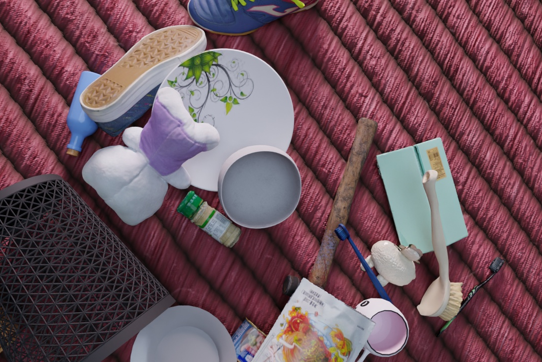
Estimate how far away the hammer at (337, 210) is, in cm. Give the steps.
Edges: (372, 120), (291, 294)
Physical size across the line of sight ≈ 32.8 cm
Apparent size = √((372 - 291)² + (294 - 120)²) = 192 px
Focal length ≈ 460 px
Depth = focal length · physical size / apparent size = 460 · 32.8 / 192 = 78.6 cm
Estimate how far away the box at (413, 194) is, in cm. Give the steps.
Edges: (403, 148), (432, 251)
Physical size across the line of sight ≈ 18.7 cm
Apparent size = √((432 - 403)² + (251 - 148)²) = 107 px
Depth = focal length · physical size / apparent size = 460 · 18.7 / 107 = 80.4 cm
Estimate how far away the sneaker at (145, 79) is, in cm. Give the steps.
Edges: (87, 116), (194, 26)
Physical size across the line of sight ≈ 22.2 cm
Apparent size = √((194 - 87)² + (116 - 26)²) = 140 px
Depth = focal length · physical size / apparent size = 460 · 22.2 / 140 = 72.9 cm
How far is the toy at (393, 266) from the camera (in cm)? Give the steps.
Edges: (364, 258), (420, 258)
Physical size across the line of sight ≈ 9.4 cm
Apparent size = 420 - 364 = 56 px
Depth = focal length · physical size / apparent size = 460 · 9.4 / 56 = 77.2 cm
